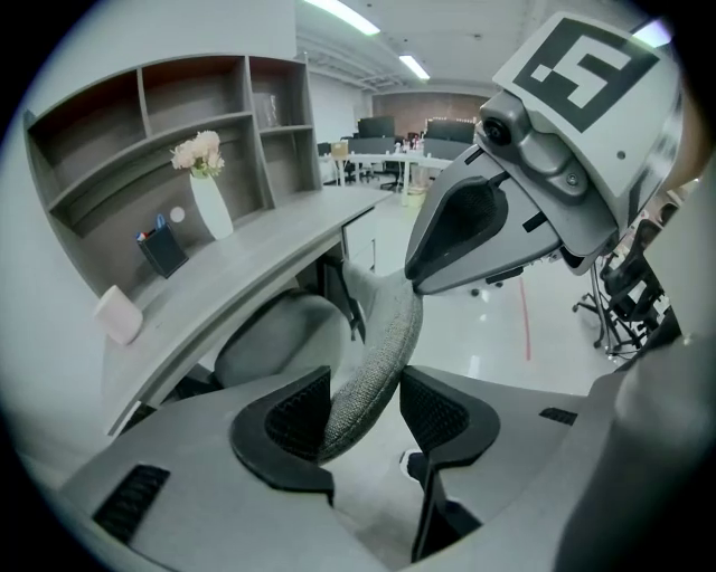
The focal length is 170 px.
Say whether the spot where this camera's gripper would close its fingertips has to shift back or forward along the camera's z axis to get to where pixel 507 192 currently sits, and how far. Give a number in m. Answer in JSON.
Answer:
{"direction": "back", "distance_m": 0.035}

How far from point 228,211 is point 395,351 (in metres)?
0.690

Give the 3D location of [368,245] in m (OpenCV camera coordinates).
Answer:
(0.030, -0.159, 0.648)

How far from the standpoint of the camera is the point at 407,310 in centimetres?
12.1

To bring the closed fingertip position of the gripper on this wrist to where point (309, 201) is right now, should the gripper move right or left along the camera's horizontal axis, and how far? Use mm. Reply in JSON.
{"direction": "left", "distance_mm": 193}

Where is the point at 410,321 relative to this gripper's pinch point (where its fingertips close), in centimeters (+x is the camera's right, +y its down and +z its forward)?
(2.7, -2.8, 0.6)

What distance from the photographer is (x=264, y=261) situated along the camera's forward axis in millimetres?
299

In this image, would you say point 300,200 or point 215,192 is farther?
point 300,200

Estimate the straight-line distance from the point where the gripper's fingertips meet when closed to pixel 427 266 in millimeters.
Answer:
81

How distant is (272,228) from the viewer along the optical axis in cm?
41.2

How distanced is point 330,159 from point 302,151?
253.1 cm

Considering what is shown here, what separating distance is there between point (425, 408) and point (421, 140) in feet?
9.181

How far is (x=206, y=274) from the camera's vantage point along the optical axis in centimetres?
28.4

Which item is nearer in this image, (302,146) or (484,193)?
(484,193)

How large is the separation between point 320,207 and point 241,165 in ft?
1.126

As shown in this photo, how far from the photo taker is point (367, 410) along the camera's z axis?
0.087 m

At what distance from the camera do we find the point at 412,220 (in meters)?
2.079

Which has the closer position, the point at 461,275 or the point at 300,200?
the point at 461,275

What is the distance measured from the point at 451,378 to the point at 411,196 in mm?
2772

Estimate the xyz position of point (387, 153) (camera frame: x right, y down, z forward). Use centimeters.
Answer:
(38.3, -190.4, 205.0)

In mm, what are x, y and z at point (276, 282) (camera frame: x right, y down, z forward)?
(-183, -8, 346)

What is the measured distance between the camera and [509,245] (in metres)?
0.078

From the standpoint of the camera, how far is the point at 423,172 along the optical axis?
2153 mm

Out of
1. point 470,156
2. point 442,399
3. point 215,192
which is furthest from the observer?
point 215,192

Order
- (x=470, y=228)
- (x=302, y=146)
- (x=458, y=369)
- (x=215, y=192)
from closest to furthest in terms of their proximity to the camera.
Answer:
(x=470, y=228) → (x=215, y=192) → (x=302, y=146) → (x=458, y=369)

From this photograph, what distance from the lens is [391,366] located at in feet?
0.330

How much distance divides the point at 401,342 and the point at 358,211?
43.6 cm
